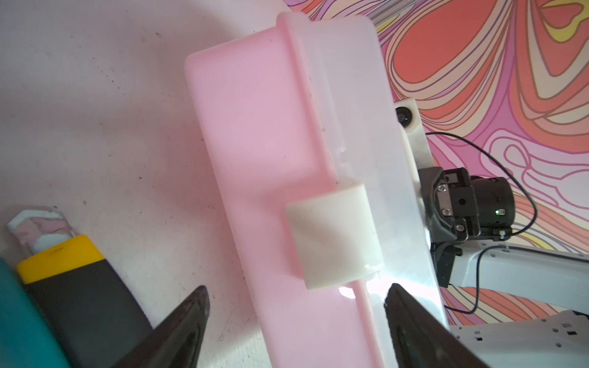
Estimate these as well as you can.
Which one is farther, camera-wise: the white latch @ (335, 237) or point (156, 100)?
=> Point (156, 100)
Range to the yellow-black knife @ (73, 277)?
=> 11.6 centimeters
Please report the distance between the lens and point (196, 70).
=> 11.8 centimeters
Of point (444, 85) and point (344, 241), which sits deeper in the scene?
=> Point (444, 85)
